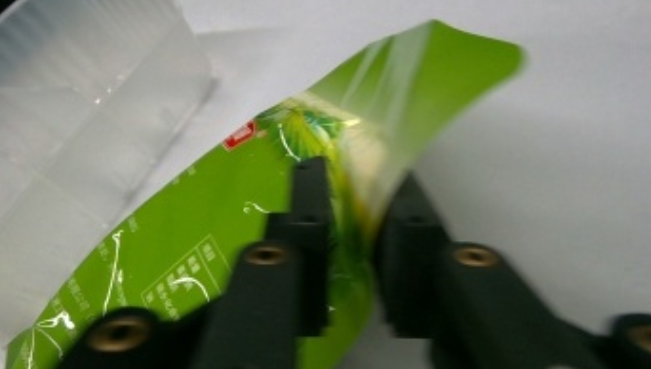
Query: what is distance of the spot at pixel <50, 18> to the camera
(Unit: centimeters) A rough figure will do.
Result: 30 cm
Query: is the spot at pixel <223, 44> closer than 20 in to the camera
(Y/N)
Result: Y
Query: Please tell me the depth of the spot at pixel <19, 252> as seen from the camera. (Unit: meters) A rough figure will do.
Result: 0.20 m
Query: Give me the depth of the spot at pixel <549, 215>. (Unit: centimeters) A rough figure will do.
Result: 15 cm
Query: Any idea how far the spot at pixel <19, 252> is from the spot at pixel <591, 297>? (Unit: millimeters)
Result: 238 mm
